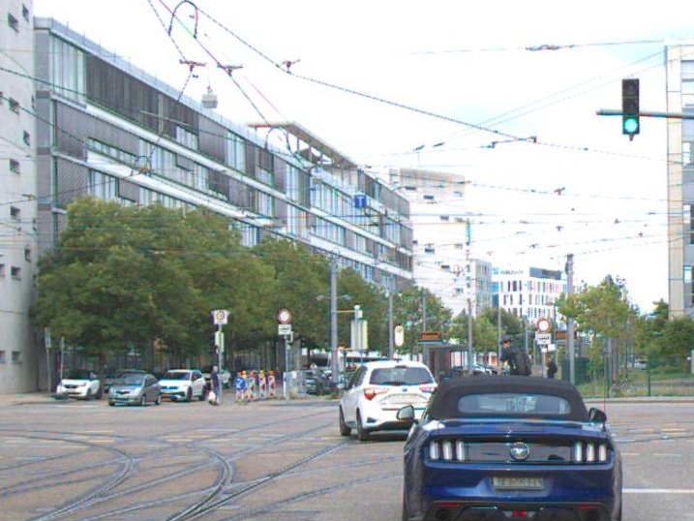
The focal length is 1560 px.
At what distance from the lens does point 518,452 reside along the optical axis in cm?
1237

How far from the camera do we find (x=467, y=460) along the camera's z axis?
1244 cm

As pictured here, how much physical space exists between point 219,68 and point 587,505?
10808mm

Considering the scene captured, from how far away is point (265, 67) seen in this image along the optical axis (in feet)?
70.2

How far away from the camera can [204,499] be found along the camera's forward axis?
18206 mm

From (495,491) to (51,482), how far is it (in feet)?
34.7

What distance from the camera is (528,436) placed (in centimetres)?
1240

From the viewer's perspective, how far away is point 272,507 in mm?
16787

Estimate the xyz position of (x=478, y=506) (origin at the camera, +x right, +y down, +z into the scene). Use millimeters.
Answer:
(1037, 1861, 12334)

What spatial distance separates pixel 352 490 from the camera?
1867 centimetres

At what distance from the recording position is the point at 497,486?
1239 centimetres

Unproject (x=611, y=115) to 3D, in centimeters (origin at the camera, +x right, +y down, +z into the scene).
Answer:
(404, -212, 2386)

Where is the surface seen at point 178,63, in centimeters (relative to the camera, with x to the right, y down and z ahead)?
(-218, -246, 2133)

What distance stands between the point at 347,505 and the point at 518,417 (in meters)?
4.23

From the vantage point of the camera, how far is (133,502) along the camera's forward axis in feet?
59.2

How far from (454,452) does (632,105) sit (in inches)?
479
